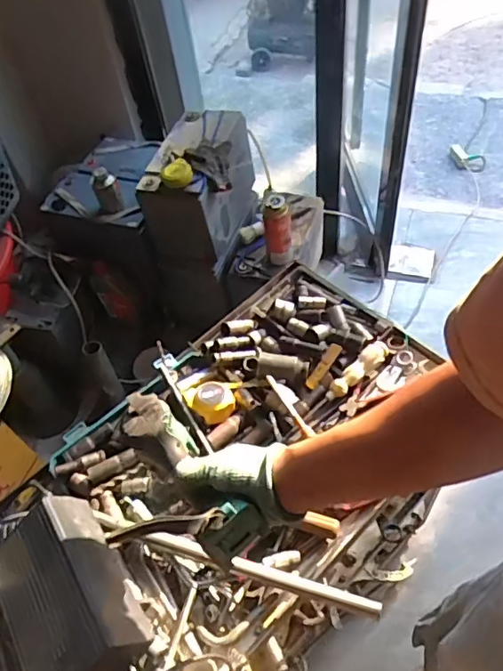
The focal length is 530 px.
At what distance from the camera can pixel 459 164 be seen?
2.22 m

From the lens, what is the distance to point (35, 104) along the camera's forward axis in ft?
5.63

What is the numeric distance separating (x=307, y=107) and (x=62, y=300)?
1.61m

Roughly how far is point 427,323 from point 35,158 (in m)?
1.31

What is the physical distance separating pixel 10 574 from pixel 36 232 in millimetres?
1244

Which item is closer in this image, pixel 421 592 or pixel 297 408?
pixel 297 408

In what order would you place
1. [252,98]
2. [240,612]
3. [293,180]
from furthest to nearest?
[252,98] > [293,180] > [240,612]

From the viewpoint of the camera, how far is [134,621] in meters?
0.58

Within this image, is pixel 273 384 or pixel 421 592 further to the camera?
pixel 421 592

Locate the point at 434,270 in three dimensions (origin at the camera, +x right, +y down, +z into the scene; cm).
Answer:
(62.8, -22.1, 182.5)

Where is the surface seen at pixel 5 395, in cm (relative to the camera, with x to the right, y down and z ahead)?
(-53.6, 13.1, 115.9)

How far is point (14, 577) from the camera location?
63.5 centimetres

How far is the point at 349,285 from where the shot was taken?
186.0 centimetres

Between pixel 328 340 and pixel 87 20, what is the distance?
1153mm

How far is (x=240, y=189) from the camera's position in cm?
137.1

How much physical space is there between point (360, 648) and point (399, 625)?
0.11 m

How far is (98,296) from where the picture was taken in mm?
1435

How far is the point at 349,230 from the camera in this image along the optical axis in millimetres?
1945

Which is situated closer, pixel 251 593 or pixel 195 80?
pixel 251 593

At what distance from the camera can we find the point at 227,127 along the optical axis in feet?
4.17

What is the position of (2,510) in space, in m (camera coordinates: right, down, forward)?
(-0.352, 0.247, 0.750)

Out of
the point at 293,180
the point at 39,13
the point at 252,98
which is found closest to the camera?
the point at 39,13

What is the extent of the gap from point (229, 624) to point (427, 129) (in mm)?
2336
